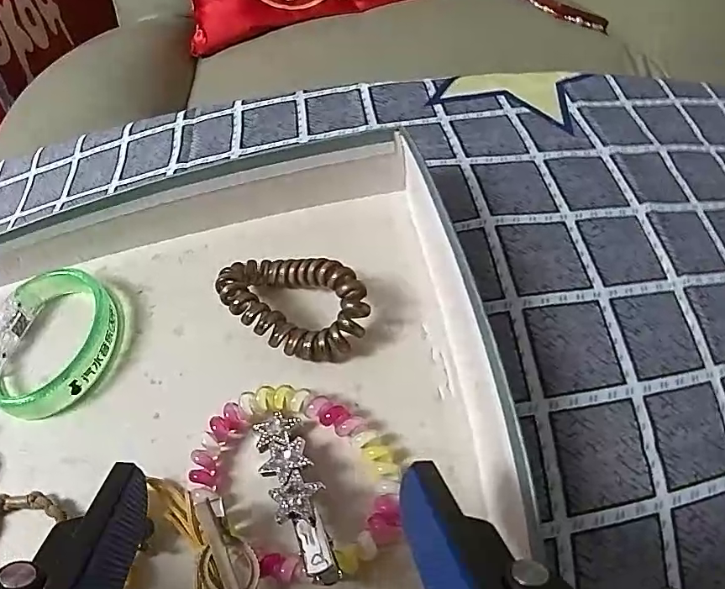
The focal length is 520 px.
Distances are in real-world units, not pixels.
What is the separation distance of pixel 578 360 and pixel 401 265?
0.08 m

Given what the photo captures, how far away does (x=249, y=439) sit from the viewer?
0.17 metres

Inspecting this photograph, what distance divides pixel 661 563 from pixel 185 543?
0.16m

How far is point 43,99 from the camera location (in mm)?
502

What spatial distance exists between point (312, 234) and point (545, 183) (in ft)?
0.38

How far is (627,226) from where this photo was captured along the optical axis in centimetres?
21.8

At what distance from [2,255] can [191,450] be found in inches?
6.14

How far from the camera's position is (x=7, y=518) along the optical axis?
157mm

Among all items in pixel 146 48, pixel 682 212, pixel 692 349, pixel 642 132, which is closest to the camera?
pixel 692 349

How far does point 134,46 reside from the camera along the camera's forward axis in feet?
1.96

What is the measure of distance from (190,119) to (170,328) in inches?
6.63

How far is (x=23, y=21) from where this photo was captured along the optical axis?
729mm

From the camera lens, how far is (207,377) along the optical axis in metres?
0.19

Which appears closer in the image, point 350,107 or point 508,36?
point 350,107

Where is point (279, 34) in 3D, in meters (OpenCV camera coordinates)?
(-0.092, -0.332, 0.594)

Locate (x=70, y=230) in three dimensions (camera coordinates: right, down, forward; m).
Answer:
(-0.139, -0.034, 0.221)

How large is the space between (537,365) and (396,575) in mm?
89

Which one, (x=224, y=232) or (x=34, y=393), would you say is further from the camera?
(x=224, y=232)

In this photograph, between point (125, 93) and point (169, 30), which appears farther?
point (169, 30)

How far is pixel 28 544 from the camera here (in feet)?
0.49

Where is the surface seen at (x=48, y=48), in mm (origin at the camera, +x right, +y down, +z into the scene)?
(-595, -516, 809)

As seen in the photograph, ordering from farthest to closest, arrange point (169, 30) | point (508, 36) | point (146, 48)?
point (169, 30) > point (146, 48) > point (508, 36)

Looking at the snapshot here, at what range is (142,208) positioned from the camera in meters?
0.22
